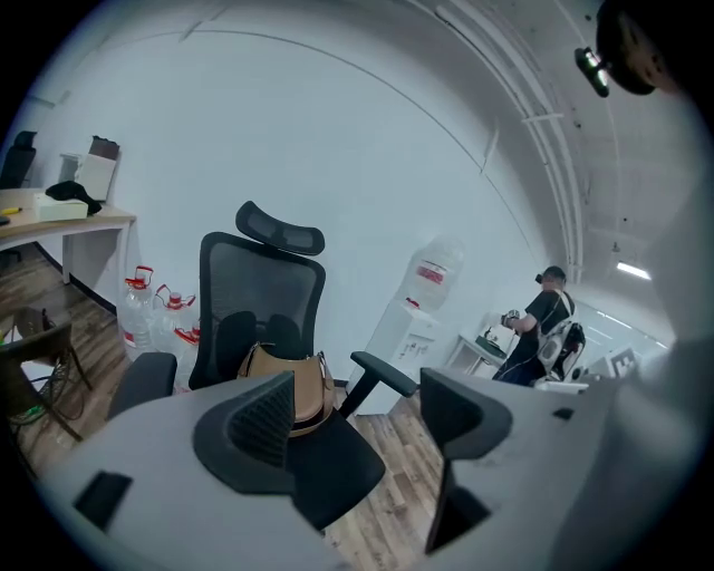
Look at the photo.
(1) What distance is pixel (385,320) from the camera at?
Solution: Around 112.9cm.
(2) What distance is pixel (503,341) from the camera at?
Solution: Around 151.1cm.
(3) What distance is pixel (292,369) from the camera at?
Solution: Around 55.0cm.
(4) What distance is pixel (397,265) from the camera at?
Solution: Around 110.4cm.
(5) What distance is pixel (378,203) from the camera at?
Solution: Around 94.2cm.
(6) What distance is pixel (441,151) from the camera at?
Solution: Around 94.4cm.
